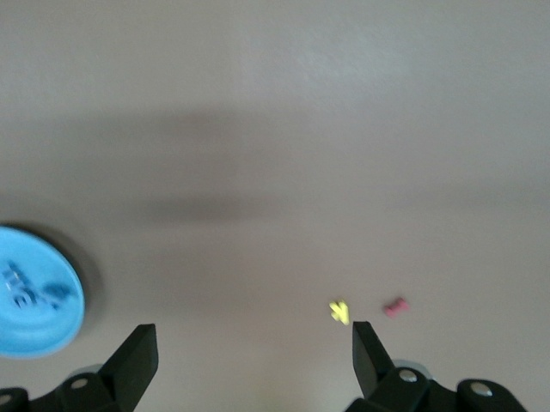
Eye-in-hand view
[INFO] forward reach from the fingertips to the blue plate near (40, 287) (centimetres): 28.4
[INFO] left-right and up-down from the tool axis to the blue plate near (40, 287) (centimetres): left by 31.1, down by 8.4
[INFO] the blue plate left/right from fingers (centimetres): left by 31.1
